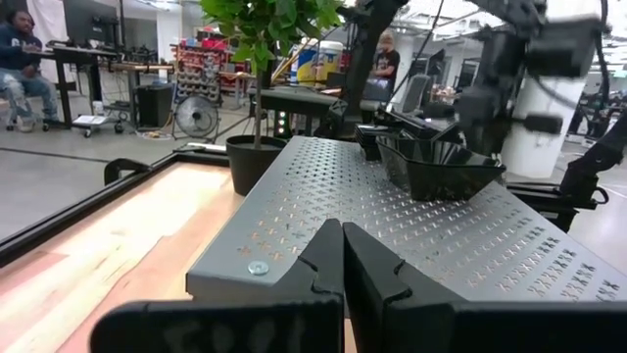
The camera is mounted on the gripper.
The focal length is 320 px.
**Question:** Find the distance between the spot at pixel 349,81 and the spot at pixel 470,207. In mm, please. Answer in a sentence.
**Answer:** The Euclidean distance from the spot at pixel 349,81 to the spot at pixel 470,207 measures 476 mm.

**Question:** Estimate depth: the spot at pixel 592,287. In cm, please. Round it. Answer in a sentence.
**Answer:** The spot at pixel 592,287 lies at roughly 16 cm from the camera.

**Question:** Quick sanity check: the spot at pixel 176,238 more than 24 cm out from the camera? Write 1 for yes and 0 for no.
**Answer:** 1

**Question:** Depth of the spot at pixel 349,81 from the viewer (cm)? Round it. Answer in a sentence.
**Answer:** Seen from the camera, the spot at pixel 349,81 lies at a depth of 67 cm.

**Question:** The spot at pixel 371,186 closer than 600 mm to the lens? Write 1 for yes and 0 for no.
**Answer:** 1

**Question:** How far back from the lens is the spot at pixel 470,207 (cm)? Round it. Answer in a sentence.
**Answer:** Relative to the camera, the spot at pixel 470,207 sits at a depth of 26 cm.

